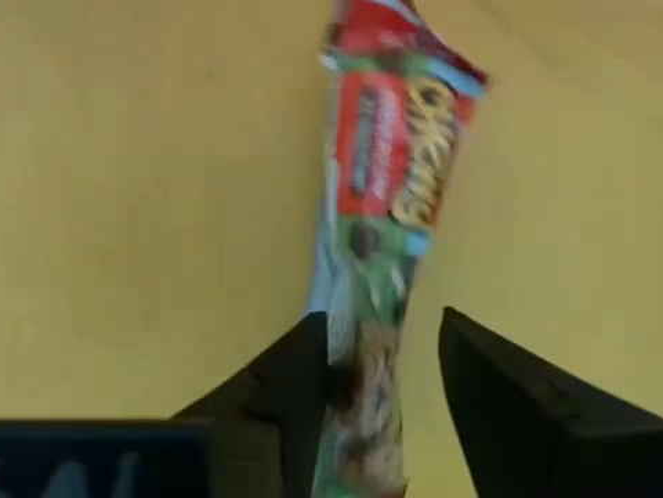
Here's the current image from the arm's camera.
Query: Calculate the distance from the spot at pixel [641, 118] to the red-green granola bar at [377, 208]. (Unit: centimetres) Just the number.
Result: 10.0
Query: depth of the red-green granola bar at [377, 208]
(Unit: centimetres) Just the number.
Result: 8.7
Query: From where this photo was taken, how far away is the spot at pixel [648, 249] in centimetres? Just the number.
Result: 14.0
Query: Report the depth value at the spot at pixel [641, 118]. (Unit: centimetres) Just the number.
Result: 13.1
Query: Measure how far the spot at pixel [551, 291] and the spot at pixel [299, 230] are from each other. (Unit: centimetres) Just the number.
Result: 8.2
